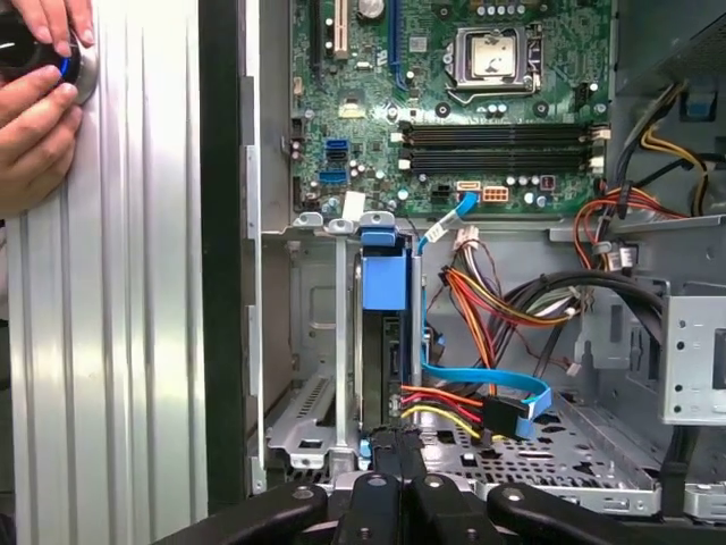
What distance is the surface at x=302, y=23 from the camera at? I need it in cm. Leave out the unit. 35.7
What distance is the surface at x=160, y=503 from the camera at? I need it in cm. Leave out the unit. 40.9
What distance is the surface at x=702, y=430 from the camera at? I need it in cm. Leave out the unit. 22.7
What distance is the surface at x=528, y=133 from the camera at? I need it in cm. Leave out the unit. 34.3
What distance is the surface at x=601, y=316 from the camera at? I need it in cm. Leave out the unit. 30.9
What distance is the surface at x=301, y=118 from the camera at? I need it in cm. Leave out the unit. 35.3
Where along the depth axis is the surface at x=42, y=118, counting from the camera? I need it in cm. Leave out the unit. 35.2
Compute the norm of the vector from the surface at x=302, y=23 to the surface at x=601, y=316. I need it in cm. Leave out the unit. 31.8
